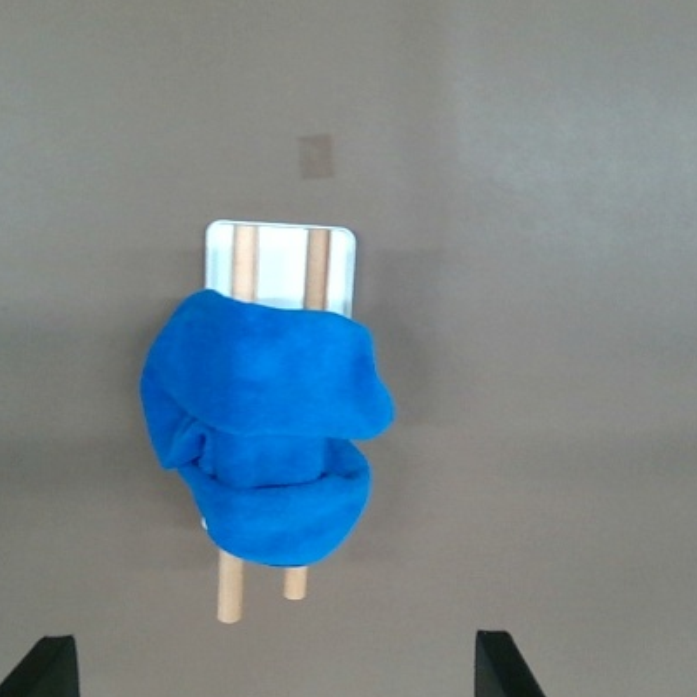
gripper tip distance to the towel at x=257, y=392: 22 centimeters
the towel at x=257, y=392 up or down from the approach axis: up
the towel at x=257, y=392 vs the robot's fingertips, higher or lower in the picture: higher
